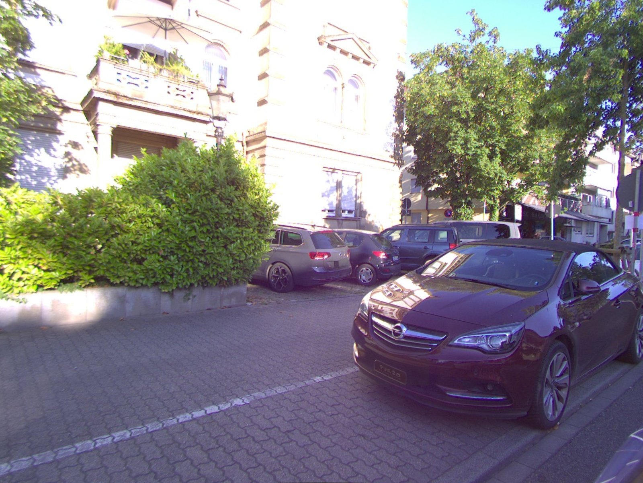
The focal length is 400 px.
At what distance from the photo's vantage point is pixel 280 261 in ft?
29.1

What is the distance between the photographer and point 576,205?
33.3m

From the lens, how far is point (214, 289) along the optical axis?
6790 millimetres

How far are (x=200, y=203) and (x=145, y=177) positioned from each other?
0.99 m

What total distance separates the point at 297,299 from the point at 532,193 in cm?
2555

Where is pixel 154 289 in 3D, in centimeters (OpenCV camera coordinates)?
(-257, 71, 617)

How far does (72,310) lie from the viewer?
5.49 metres

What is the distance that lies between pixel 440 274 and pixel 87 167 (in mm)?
11658

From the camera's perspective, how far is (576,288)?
3.58 metres

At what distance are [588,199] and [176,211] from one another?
1744 inches

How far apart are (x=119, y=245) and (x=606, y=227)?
53057 mm

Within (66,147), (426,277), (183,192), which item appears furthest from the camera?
(66,147)

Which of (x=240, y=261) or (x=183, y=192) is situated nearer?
(x=183, y=192)

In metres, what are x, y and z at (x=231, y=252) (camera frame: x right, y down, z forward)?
(-1.50, 0.17, 6.68)

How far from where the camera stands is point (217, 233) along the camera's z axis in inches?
256

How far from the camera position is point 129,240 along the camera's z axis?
5719 millimetres

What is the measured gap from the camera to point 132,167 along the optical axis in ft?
27.3

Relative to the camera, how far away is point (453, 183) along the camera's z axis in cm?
1843

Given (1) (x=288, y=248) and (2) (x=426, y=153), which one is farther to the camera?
(2) (x=426, y=153)

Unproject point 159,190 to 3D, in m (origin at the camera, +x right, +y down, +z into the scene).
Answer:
(-2.58, -0.78, 6.38)

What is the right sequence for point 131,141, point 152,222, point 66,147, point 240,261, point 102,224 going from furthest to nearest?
point 131,141
point 66,147
point 240,261
point 152,222
point 102,224

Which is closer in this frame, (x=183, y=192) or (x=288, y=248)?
(x=183, y=192)

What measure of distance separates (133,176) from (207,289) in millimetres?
3199
